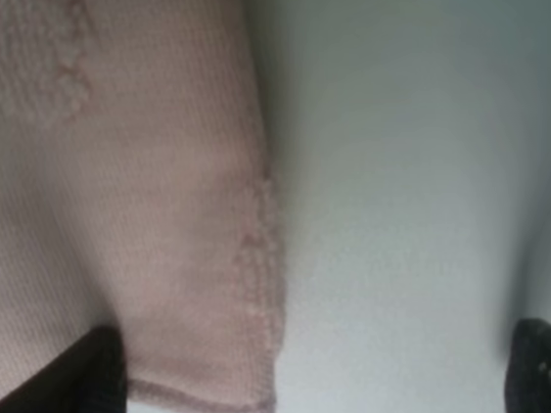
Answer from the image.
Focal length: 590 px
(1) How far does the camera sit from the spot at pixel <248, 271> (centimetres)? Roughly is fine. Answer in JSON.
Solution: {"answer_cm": 11}
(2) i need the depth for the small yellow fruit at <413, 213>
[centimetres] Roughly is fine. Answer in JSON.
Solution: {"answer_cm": null}
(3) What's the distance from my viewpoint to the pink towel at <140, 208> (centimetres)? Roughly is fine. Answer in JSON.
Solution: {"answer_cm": 11}
